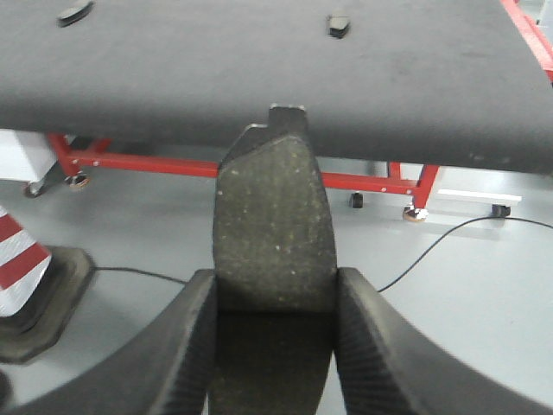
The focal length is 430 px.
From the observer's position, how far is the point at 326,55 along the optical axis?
2.356ft

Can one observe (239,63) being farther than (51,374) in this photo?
No

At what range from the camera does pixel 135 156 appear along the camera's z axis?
1.700 meters

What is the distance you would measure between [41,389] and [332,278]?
133.7 centimetres

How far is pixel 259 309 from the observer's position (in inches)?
4.51

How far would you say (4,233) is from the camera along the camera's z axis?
1.148 metres

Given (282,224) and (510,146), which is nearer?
(282,224)

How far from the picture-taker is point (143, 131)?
0.664 meters

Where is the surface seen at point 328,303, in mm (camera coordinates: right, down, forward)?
(14, 30, 115)

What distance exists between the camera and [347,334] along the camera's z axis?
0.345 ft

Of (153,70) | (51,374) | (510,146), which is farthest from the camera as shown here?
(51,374)

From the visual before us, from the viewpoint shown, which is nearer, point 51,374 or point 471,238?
point 51,374

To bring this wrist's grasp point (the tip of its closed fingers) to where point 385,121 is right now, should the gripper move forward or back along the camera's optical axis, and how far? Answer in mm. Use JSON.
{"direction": "forward", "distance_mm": 487}

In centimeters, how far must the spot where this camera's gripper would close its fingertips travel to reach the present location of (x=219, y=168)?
4.1

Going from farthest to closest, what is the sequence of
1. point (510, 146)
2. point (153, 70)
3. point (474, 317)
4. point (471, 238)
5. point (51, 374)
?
point (471, 238) > point (474, 317) > point (51, 374) > point (153, 70) > point (510, 146)

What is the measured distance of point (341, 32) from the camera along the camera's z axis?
0.764 meters

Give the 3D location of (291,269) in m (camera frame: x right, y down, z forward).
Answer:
(0.004, 0.020, 0.115)

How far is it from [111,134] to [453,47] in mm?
582

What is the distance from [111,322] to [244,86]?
0.967 metres

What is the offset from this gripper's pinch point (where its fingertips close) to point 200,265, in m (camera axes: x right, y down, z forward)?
(-0.256, 0.216, 1.335)

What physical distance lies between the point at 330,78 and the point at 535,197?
4.545ft

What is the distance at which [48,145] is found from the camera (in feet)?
5.473

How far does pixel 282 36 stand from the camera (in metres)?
0.770

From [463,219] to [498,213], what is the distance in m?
0.132

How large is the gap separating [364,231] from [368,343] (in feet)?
5.031

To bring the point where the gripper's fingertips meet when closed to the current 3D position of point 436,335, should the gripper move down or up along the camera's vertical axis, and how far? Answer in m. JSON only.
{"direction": "down", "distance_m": 0.395}

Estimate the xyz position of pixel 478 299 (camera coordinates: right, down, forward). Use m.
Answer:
(0.642, 0.337, 1.366)
